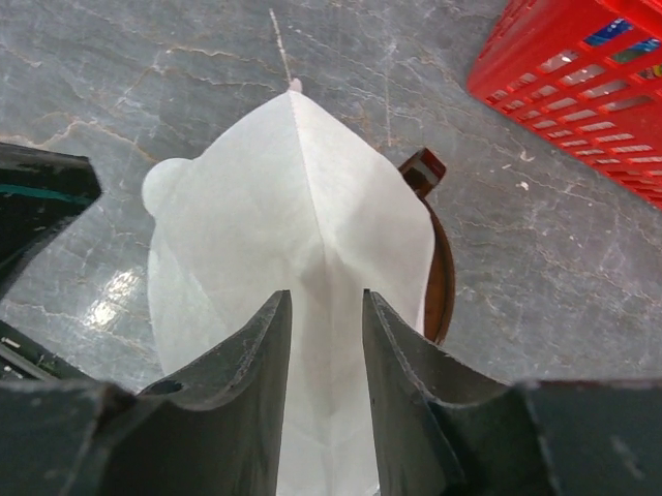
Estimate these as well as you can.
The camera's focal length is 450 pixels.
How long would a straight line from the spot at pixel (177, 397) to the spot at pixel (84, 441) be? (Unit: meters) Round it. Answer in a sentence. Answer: The distance of the spot at pixel (177, 397) from the spot at pixel (84, 441) is about 0.04 meters.
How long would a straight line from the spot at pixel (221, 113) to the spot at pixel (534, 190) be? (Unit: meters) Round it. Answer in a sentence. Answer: The distance of the spot at pixel (221, 113) from the spot at pixel (534, 190) is about 0.27 meters.
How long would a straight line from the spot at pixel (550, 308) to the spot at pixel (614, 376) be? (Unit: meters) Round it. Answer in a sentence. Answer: The distance of the spot at pixel (550, 308) from the spot at pixel (614, 376) is about 0.09 meters.
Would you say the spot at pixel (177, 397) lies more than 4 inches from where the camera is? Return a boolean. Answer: False
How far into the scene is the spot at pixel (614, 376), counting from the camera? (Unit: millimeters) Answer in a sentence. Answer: Measured from the camera, the spot at pixel (614, 376) is 408 millimeters away.
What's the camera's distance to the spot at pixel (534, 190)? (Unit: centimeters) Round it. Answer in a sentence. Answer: Relative to the camera, the spot at pixel (534, 190) sits at a depth of 38 centimeters.
